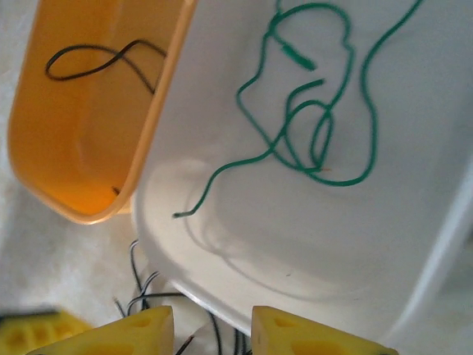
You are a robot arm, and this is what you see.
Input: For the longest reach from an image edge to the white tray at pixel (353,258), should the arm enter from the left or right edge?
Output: left
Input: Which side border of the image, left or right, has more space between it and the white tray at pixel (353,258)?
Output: left
